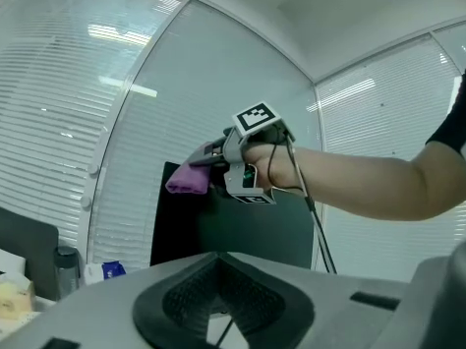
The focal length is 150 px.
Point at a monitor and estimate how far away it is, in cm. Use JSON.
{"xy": [200, 227], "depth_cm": 33.0}
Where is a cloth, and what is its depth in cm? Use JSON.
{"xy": [188, 179], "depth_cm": 29.4}
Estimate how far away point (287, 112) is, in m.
0.817
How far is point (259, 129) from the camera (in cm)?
21.1
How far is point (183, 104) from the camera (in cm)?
51.1
